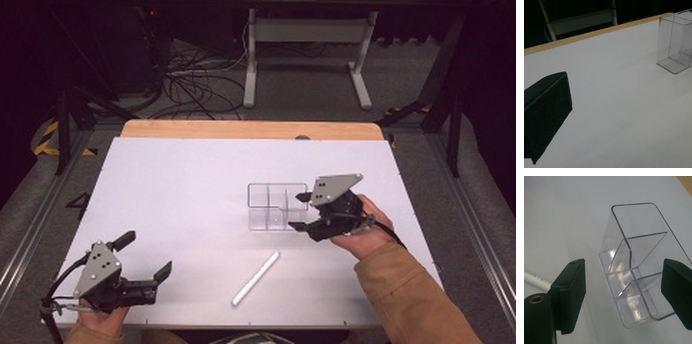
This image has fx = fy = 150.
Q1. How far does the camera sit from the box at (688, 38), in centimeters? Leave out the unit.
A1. 26.3

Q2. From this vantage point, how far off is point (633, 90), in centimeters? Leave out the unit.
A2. 28.5

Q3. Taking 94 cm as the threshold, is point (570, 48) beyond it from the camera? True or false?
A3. False.

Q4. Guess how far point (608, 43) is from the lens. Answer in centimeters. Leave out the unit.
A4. 45.7

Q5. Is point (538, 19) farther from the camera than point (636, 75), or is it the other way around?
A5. point (538, 19)

